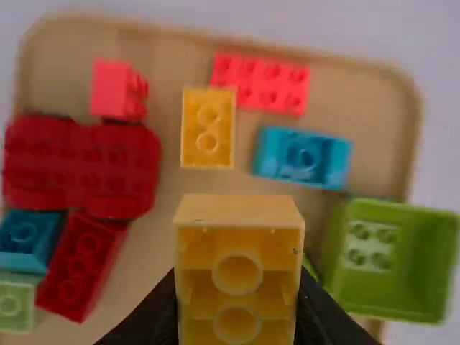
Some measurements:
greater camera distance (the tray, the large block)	tray
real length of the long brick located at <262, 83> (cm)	6.5
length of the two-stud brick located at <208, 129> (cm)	4.9
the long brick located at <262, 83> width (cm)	3.5
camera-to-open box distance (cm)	17.5
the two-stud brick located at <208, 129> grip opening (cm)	3.2
